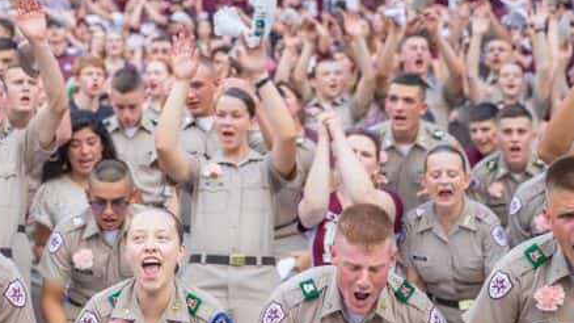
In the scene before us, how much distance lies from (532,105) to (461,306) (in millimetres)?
2935

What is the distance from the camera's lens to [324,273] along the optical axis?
4928 mm

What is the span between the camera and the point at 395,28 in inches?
355

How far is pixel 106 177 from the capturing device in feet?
19.6

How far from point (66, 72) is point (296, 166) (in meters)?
4.62

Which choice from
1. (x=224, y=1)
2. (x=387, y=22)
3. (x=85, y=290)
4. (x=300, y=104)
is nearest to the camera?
(x=85, y=290)

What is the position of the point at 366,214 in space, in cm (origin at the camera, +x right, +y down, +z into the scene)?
(33, 22, 463)

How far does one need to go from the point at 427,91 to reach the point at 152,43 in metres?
2.51

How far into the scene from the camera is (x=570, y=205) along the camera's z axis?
461cm

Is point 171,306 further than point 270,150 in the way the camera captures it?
No

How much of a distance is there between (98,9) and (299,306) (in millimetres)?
10098

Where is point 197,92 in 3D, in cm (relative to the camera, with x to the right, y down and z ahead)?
(-64, -49, 785)

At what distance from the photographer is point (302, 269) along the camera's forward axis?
662 cm

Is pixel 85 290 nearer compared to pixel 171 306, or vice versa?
pixel 171 306

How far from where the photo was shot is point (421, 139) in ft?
24.9

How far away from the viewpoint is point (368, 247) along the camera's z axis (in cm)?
458

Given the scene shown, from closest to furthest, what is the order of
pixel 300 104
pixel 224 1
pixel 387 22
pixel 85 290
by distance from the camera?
1. pixel 85 290
2. pixel 300 104
3. pixel 387 22
4. pixel 224 1

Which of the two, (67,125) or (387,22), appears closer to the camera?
(67,125)

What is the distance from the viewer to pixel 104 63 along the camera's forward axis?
9.48 meters

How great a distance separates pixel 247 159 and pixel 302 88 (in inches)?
107

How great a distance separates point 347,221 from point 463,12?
281 inches

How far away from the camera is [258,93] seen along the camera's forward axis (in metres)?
6.39

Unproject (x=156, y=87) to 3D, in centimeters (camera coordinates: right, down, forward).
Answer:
(-103, -59, 878)
